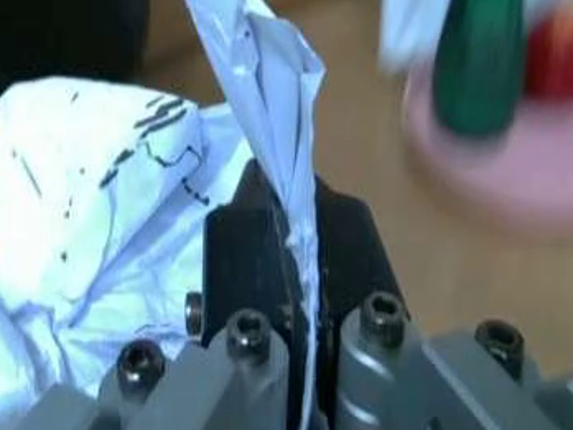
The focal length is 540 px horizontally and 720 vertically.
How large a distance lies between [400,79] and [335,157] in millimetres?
120

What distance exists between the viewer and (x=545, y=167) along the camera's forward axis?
462mm

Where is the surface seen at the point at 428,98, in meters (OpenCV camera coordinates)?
(0.133, -0.084, 0.522)

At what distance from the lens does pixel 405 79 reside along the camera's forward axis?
573mm

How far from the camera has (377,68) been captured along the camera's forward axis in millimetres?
593

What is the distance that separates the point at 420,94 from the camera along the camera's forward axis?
524 millimetres

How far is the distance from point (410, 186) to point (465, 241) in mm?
62

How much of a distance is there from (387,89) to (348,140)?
77 mm

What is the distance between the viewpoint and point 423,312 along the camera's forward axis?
1.312 ft

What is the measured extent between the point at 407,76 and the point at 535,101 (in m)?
0.12

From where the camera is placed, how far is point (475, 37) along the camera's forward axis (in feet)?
1.53

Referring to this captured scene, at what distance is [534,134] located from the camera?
48.9 centimetres

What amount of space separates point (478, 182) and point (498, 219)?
0.03 meters

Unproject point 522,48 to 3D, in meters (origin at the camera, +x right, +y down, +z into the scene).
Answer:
(0.203, -0.109, 0.482)

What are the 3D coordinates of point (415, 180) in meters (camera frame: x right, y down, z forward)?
(0.111, -0.023, 0.482)

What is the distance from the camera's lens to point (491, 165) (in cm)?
46.6

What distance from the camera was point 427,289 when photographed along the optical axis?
412 millimetres
